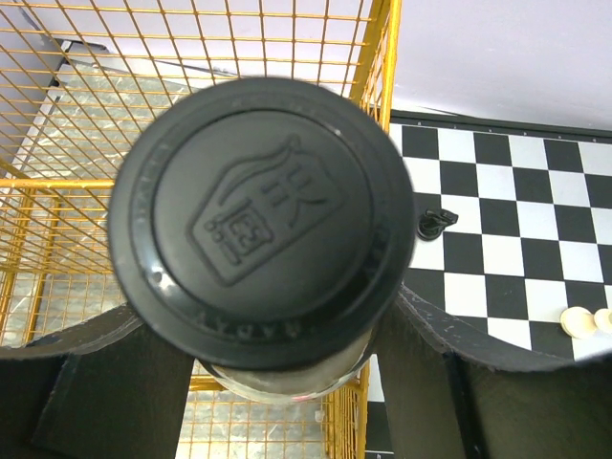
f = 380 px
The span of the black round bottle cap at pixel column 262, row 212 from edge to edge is 56 millimetres.
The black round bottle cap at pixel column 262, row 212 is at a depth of 69 millimetres.
